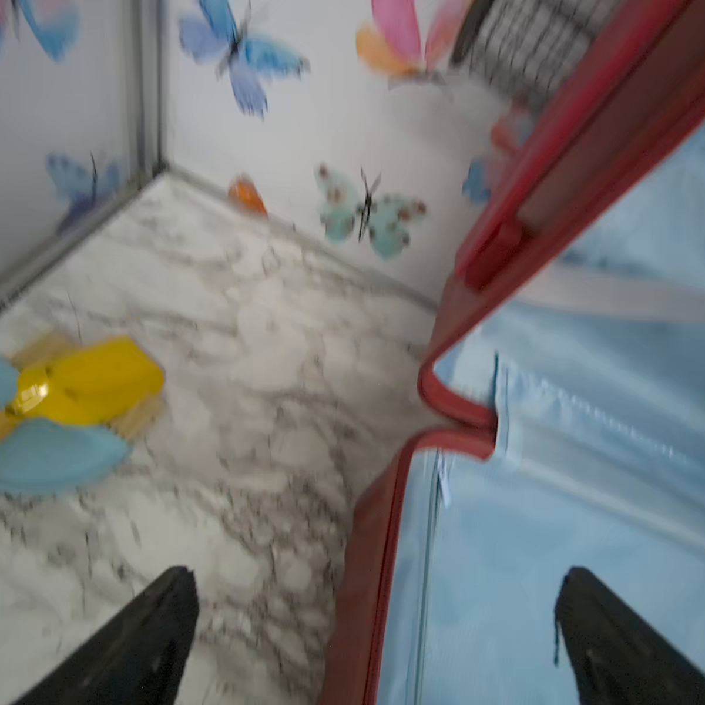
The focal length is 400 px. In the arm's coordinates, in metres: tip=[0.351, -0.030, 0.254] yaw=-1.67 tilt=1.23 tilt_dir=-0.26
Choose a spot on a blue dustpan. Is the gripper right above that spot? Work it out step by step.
Blue dustpan: at (51, 455)
Going straight down, the gripper lands at: (223, 678)
Error right in the picture ≈ -0.147 m
Error up in the picture ≈ 0.112 m
Picture right, in the arm's axes = (cos(yaw), sin(yaw)) = (cos(-1.67), sin(-1.67)) = (-0.099, -0.995)
Picture up, in the arm's axes = (-sin(yaw), cos(yaw)) = (0.995, -0.099)
Move = error right × picture right + error up × picture up = -0.147 × (-0.099, -0.995) + 0.112 × (0.995, -0.099) = (0.126, 0.135) m
Target = tip + move = (0.351, -0.030) + (0.126, 0.135) = (0.477, 0.105) m
Distance to move = √(0.126² + 0.135²) = 0.185 m
Lined up (within 0.02 m)? 0.185 ≥ 0.02, so no
